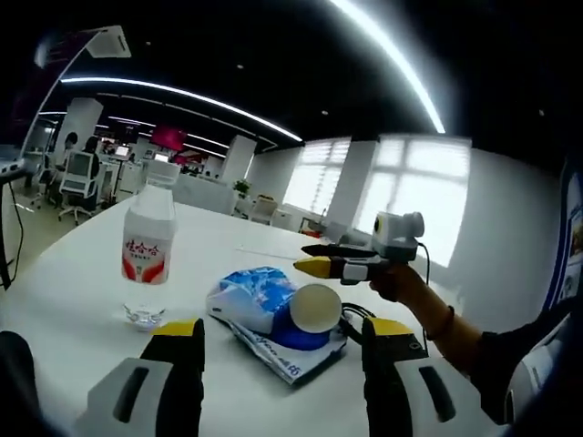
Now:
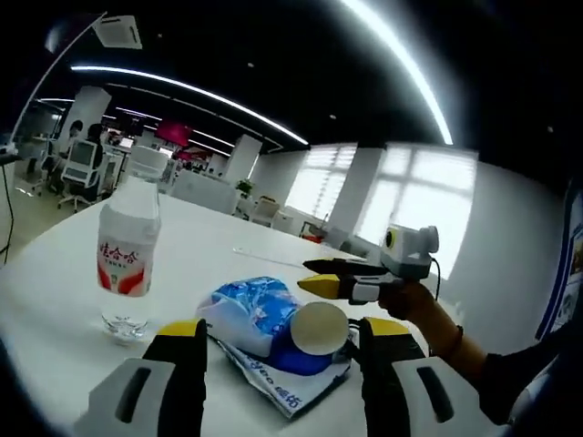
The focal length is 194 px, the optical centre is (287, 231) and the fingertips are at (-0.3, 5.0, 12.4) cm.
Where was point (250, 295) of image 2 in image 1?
[253, 281]
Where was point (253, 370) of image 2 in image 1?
[258, 343]
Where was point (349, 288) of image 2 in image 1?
[340, 268]
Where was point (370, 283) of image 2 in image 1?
[358, 263]
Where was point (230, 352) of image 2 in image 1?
[238, 330]
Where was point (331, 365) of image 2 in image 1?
[328, 342]
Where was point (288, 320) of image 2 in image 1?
[287, 302]
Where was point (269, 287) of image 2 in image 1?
[269, 275]
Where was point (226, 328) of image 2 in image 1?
[233, 311]
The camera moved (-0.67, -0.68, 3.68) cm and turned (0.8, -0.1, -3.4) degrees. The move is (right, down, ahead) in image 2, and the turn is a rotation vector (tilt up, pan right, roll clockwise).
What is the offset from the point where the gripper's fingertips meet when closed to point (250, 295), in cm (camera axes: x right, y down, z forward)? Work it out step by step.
Same point in image 1: (253, 281)
Lens distortion: too large to triangulate
Depth by eye ≈ 22.1 cm
Right of the camera ≈ -4.5 cm
Down from the camera ≈ 7.7 cm
Offset = (right, down, depth) - fingertips = (-4.5, 7.7, 22.1) - (-0.3, 5.0, 12.4) = (-4.2, 2.7, 9.7) cm
Between the fingers? no
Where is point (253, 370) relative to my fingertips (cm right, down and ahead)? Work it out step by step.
Same point in image 1: (258, 343)
Lens distortion: too large to triangulate
Depth by eye ≈ 14.4 cm
Right of the camera ≈ -3.2 cm
Down from the camera ≈ 12.9 cm
Offset = (right, down, depth) - fingertips = (-3.2, 12.9, 14.4) - (-0.3, 5.0, 12.4) = (-2.9, 7.9, 2.0) cm
Between the fingers? no
